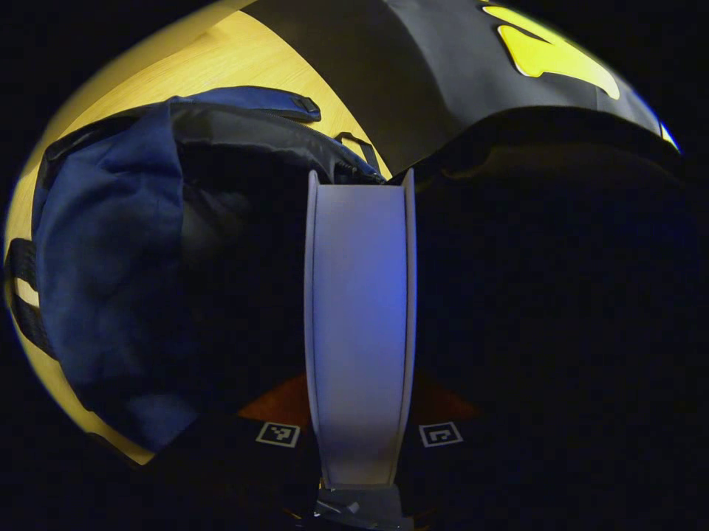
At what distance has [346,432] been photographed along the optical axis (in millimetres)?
77

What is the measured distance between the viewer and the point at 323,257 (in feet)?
0.280

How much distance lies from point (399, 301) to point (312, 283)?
33 millimetres

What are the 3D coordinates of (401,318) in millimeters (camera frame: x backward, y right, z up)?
(-82, 17, -22)

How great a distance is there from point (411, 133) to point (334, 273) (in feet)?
1.392

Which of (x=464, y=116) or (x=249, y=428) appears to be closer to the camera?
(x=249, y=428)

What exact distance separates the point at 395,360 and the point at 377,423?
3.7cm

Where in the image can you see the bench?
(241, 59)

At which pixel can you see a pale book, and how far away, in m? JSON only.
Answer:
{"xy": [360, 295], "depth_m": 0.084}

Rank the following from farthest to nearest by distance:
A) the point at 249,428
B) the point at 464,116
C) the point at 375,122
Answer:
the point at 375,122 > the point at 464,116 > the point at 249,428

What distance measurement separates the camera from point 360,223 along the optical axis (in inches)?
3.44

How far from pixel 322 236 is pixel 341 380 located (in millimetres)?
64

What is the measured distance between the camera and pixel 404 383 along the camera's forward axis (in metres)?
0.079

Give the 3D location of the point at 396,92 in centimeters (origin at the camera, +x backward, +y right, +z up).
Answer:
(-28.1, 6.5, 32.7)

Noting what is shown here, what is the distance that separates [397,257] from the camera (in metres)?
0.085

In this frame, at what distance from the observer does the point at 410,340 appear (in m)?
0.080

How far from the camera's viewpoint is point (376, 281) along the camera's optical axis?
0.278 ft

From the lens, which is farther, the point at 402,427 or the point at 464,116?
the point at 464,116

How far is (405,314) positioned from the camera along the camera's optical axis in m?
0.082
